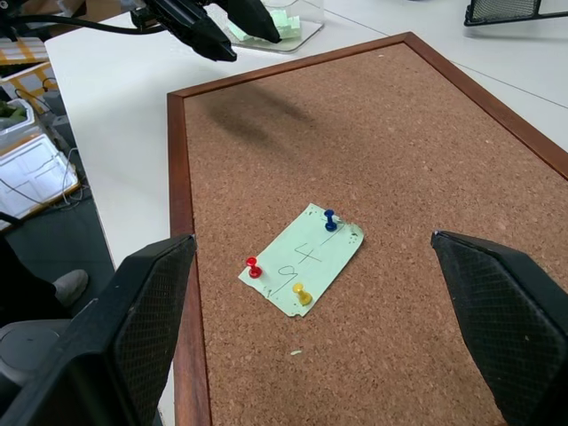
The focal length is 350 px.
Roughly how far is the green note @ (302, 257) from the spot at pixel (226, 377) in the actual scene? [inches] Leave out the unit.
3.3
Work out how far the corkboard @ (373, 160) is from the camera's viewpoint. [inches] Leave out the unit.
11.0
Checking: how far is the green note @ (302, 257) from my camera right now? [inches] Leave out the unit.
9.0
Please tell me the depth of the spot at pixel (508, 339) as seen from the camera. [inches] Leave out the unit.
2.7
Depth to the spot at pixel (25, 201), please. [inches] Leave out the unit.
54.7
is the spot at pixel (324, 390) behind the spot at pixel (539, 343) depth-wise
Yes.
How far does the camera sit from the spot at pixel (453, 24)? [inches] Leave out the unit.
16.9
